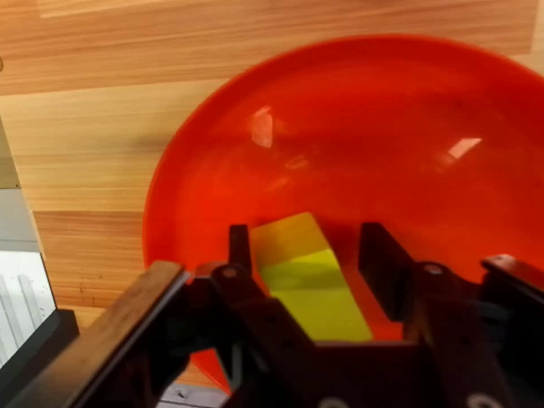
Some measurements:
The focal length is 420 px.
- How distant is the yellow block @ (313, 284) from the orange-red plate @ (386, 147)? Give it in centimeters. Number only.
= 6.2
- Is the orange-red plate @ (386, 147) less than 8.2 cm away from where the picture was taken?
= No.
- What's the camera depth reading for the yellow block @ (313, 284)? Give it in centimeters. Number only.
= 15.1
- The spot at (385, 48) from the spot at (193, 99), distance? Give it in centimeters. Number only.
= 7.8
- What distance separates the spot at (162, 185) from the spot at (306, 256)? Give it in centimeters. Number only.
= 7.2
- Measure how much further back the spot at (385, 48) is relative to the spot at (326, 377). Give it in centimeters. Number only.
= 6.9
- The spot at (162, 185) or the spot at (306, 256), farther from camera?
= spot at (162, 185)
